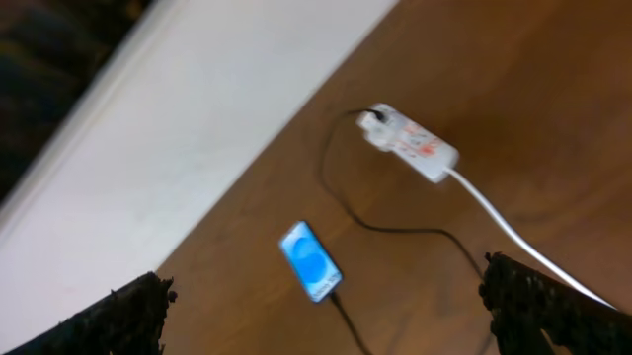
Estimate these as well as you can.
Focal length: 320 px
Discarding the one that sits lower in the picture, which of the white plug adapter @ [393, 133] or the phone is kept?
Answer:
the white plug adapter
If a loop walks image rows from top to bottom, which of the white plug adapter or the phone does it hit last?
Answer:
the phone
